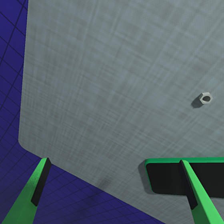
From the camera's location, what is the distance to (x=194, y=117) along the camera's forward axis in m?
0.164

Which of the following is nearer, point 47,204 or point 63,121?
point 63,121

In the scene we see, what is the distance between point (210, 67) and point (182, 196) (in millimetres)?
195

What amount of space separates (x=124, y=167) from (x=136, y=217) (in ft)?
0.459

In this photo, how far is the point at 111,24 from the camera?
141 mm

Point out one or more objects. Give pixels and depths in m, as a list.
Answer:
- phone (171, 180): 0.210 m
- nut (206, 101): 0.150 m

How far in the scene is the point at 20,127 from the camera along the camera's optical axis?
252 mm

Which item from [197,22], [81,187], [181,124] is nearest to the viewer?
[197,22]

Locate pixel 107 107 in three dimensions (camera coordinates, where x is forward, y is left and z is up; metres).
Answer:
(0.187, 0.006, 0.005)

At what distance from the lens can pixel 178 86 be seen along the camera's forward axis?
152mm

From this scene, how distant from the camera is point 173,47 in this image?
0.449ft

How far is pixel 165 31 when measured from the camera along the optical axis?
0.434ft

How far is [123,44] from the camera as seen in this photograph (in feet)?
0.481

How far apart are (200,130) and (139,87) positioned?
0.274 ft

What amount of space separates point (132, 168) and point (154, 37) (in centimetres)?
17.8

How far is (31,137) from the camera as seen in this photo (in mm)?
257

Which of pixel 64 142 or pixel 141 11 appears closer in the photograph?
pixel 141 11

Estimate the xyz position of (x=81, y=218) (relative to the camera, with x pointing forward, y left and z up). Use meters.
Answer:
(0.366, 0.074, -0.254)
